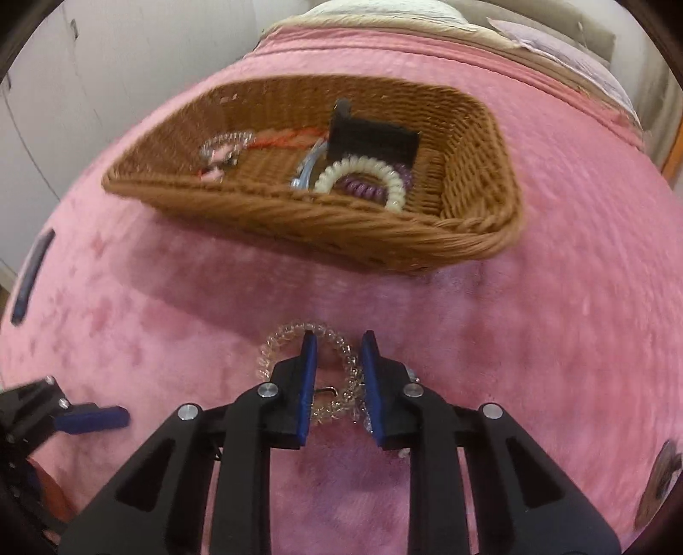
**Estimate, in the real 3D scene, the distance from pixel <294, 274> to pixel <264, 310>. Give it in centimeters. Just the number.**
2.7

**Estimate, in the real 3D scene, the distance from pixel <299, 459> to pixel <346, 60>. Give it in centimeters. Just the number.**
69.2

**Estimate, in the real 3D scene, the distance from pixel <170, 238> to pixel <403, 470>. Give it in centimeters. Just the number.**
21.7

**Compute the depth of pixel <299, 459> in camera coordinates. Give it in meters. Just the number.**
0.097

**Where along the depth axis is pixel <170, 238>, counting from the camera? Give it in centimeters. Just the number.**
17.5

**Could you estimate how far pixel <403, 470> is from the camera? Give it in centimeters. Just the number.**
9.2

